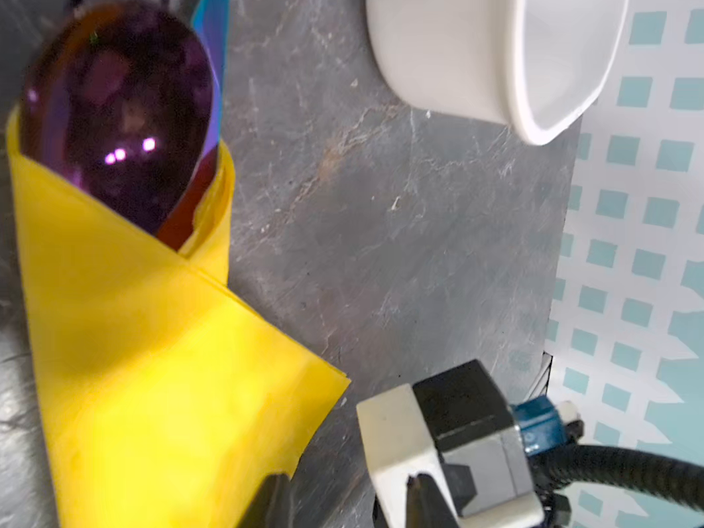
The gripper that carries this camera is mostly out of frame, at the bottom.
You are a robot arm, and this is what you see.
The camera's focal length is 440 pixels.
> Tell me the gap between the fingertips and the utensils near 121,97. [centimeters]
roughly 9.3 centimetres
